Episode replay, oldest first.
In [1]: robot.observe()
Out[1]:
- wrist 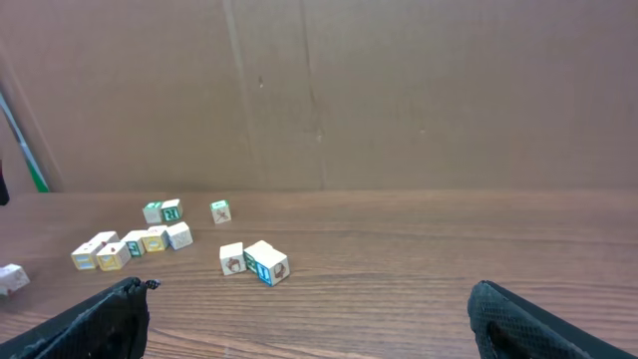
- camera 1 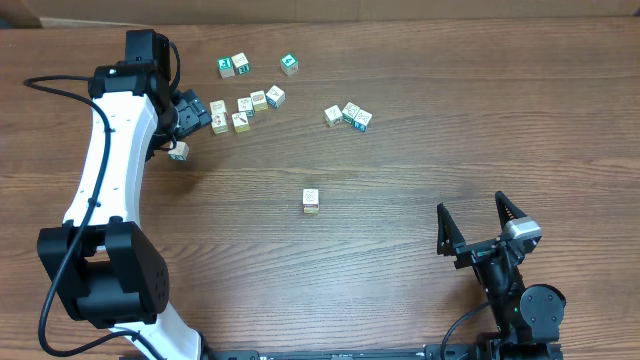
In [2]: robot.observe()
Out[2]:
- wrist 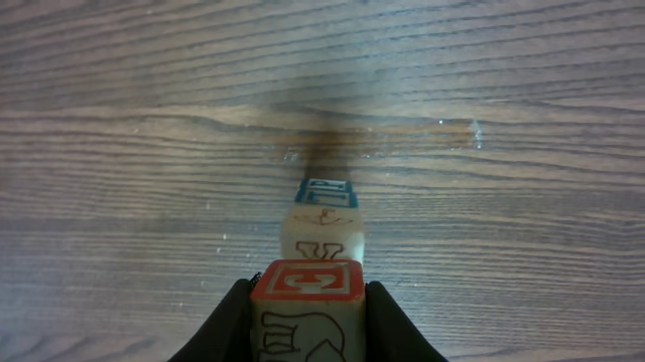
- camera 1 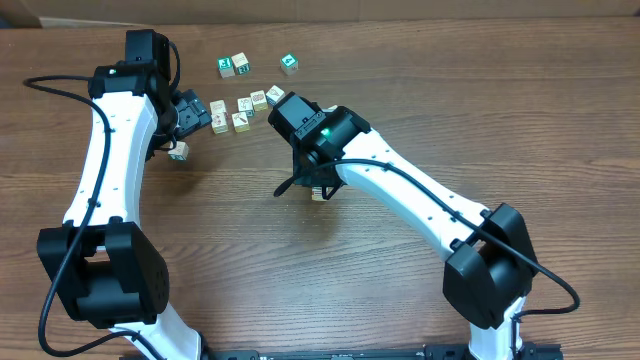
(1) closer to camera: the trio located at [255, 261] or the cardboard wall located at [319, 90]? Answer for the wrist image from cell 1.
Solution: trio
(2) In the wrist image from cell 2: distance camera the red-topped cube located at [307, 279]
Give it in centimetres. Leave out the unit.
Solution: 8.9
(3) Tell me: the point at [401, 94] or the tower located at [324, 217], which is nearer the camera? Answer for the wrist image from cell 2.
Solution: tower located at [324, 217]
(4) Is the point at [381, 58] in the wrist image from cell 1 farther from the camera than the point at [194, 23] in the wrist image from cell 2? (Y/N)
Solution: Y
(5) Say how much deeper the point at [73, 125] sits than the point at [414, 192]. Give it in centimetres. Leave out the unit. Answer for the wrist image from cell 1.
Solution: 19.7
